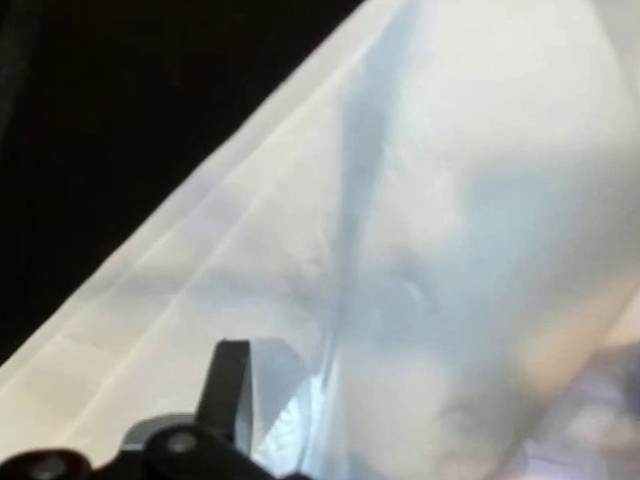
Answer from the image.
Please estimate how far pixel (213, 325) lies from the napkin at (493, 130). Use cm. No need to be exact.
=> 8cm
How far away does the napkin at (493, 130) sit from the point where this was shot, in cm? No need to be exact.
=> 15cm
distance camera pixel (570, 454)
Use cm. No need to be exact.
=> 17cm
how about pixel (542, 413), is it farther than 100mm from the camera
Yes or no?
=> Yes
